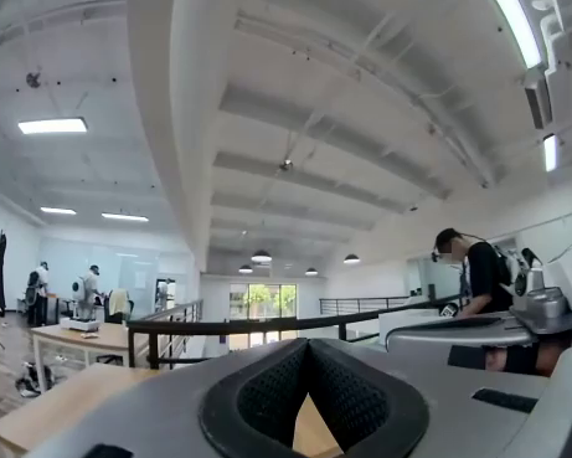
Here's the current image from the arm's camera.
Question: I need to know which of the surface at (277,194) and the surface at (187,354) is farther from the camera.
Answer: The surface at (277,194)

Question: How far off is the surface at (272,209) from whoever took this picture? No need to be exact.
Answer: ~5.4 m

Question: Can you tell how far the surface at (426,117) is from the camera? No need to be exact.
Answer: ~2.0 m

Question: Hey, which is nearer the camera, the surface at (351,268) or the surface at (390,174)?
Answer: The surface at (390,174)

Question: At what distance from the camera does the surface at (408,186) appear? No need to be exact.
Answer: ~4.3 m

